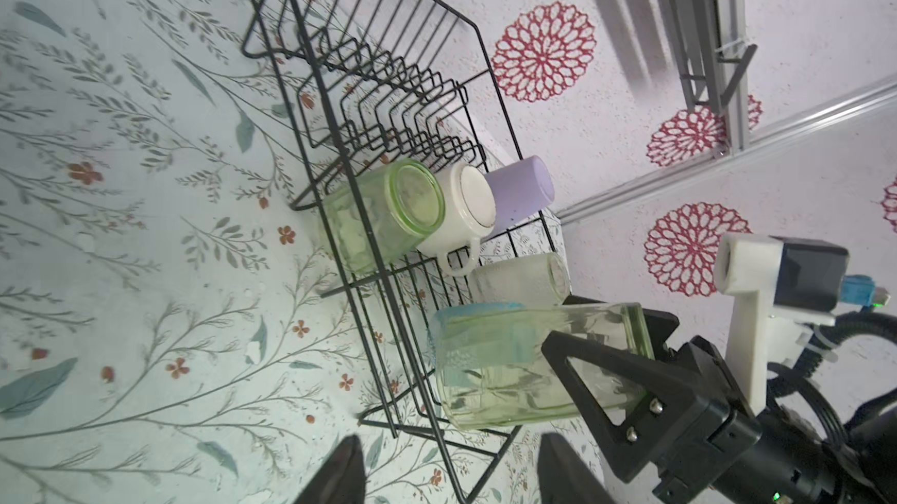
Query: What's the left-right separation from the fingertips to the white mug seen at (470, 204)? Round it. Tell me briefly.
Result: Around 2 centimeters to the right.
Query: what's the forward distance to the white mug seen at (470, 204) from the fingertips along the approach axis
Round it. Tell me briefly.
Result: Looks like 28 centimeters.
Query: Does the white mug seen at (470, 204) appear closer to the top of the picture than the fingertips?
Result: Yes.
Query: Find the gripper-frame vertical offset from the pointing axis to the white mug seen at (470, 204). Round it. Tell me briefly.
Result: Move the gripper 3 centimeters down.
